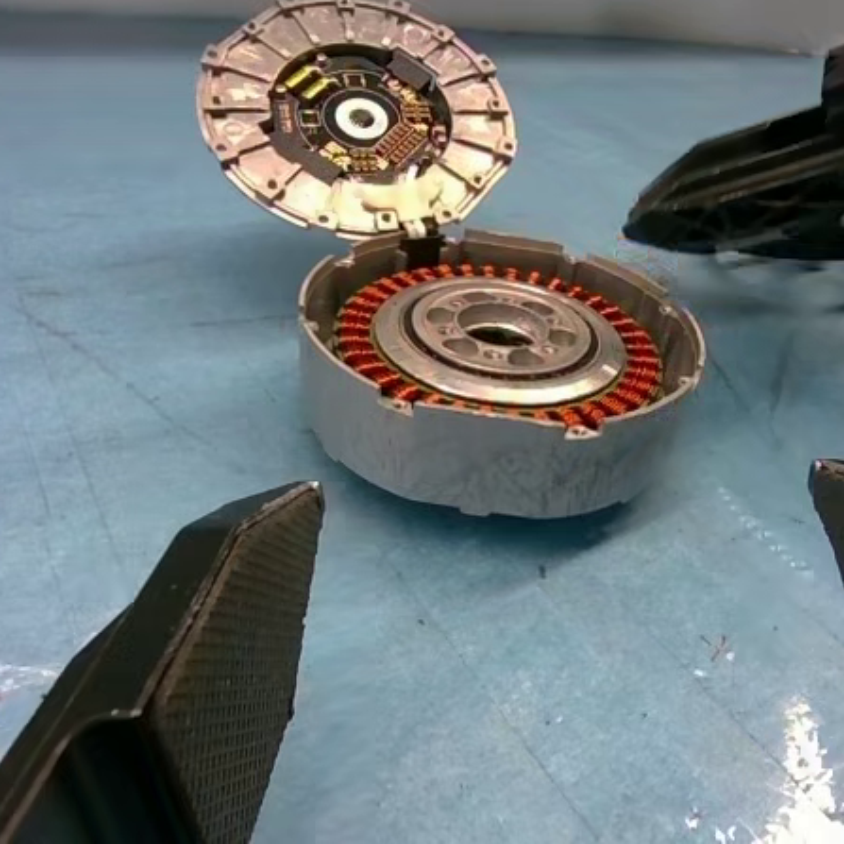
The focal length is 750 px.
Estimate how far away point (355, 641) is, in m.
0.138
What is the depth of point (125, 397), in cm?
18.3
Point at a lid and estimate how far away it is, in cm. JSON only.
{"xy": [352, 116], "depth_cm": 21.7}
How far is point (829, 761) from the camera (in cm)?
13.2
